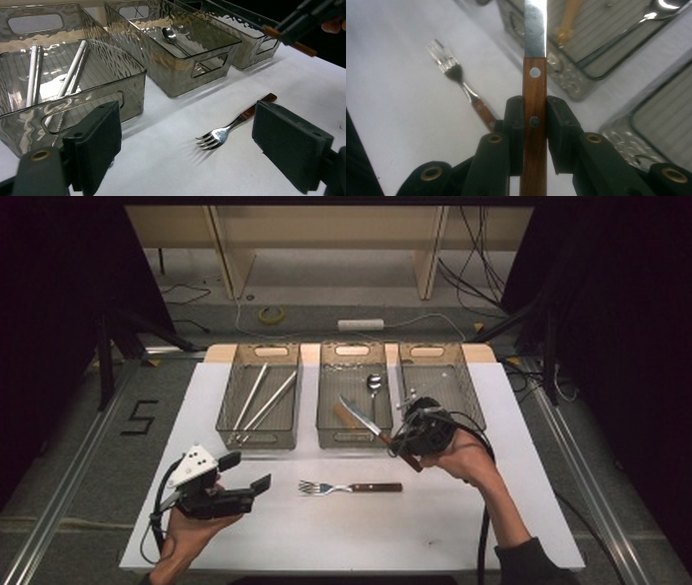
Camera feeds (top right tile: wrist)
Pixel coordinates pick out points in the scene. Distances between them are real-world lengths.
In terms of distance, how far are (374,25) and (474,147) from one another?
0.854 ft

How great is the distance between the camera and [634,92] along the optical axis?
210 mm

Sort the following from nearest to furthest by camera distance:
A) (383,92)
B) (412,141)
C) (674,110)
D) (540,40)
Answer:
(540,40)
(674,110)
(412,141)
(383,92)

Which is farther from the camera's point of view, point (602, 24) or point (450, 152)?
point (602, 24)

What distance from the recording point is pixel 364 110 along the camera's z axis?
0.243 metres

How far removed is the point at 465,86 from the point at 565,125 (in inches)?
7.51

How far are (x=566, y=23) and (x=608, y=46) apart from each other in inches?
2.44

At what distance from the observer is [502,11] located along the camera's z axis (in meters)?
0.209

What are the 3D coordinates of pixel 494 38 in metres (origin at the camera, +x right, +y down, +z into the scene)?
(-0.035, -0.084, 0.252)

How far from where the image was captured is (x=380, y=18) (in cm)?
28.6

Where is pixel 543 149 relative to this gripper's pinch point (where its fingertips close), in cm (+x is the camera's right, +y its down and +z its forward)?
(0.4, 1.9, -2.4)

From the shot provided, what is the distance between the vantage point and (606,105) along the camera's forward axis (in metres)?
0.210

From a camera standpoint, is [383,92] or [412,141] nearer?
[412,141]

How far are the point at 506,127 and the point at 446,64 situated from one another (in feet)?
0.688

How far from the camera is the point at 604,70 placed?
8.65 inches

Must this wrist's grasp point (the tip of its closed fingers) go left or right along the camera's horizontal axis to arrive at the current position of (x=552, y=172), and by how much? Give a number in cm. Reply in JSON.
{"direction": "right", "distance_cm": 2.9}

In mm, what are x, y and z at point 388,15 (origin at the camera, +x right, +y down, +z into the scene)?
(-212, -133, 285)

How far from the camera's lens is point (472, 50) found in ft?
0.823

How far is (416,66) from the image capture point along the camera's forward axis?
25.3 cm

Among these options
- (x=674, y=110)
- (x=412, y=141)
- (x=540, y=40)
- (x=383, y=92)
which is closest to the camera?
(x=540, y=40)

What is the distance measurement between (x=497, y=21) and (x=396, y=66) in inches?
6.37

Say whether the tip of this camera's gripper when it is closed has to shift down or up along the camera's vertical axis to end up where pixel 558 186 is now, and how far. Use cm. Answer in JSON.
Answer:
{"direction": "down", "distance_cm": 9.0}

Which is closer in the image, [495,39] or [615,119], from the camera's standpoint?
[615,119]

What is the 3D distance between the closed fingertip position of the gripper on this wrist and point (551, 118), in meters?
0.031

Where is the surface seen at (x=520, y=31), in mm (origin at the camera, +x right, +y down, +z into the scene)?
(3, -77, 206)

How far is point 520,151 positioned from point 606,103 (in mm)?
175

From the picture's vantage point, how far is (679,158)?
18.5 centimetres
